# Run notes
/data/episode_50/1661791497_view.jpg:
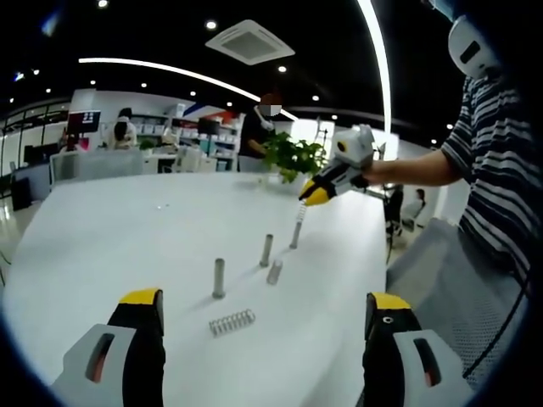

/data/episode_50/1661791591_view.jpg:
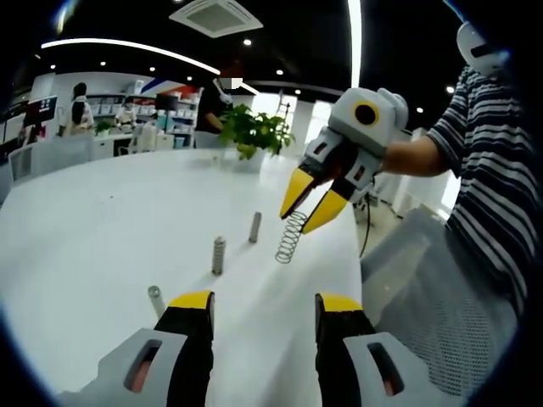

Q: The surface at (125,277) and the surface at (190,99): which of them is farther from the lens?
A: The surface at (190,99)
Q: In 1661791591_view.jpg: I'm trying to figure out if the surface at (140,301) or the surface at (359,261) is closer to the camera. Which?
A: The surface at (140,301)
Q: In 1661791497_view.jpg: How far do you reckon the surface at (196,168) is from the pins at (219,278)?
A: 2871 millimetres
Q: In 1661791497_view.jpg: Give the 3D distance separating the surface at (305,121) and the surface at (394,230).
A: 4085 millimetres
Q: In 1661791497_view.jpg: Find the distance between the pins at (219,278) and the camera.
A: 201 millimetres
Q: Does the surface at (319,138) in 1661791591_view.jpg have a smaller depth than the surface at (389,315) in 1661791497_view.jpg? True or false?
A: False
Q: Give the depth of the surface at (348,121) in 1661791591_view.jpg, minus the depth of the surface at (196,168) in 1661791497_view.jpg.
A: -2561 millimetres
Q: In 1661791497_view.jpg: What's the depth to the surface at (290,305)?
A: 220 millimetres
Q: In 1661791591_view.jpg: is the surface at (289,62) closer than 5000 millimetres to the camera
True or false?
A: True
